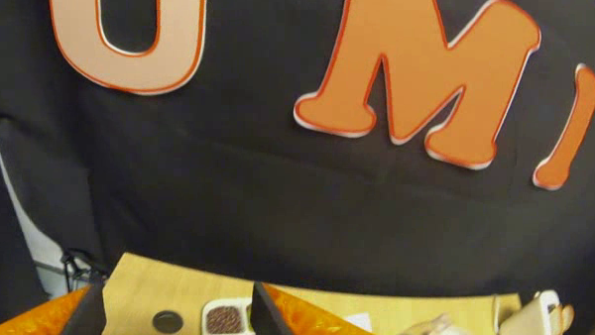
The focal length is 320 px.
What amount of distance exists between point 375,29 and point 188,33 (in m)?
0.258

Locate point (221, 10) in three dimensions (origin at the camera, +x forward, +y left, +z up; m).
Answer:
(0.372, 0.084, 0.241)

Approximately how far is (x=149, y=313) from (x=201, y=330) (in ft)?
0.347

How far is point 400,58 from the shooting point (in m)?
0.389

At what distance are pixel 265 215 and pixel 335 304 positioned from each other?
281 mm

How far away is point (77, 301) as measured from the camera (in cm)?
10.1

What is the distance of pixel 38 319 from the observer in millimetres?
77

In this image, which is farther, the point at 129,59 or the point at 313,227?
the point at 313,227

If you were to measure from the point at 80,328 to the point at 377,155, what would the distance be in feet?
1.470

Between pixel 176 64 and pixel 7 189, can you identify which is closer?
pixel 176 64

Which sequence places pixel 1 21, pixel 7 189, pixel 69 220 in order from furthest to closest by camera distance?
pixel 69 220
pixel 7 189
pixel 1 21

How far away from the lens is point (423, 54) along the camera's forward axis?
379 mm

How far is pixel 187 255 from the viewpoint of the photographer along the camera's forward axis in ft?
2.278

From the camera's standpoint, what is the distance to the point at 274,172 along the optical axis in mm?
519

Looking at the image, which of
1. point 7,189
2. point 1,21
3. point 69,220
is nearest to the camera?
point 1,21

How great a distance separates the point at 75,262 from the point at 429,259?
1.074 m

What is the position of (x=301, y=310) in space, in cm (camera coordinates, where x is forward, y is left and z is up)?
(12.5, -0.7, -6.8)

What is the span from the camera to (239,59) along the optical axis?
1.360ft

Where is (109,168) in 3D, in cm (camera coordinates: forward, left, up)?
(57.0, 38.5, -0.4)

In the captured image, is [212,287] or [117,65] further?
[212,287]

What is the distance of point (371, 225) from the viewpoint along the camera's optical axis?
1.808ft

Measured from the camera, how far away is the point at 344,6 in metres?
0.355

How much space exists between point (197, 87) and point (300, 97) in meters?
0.155
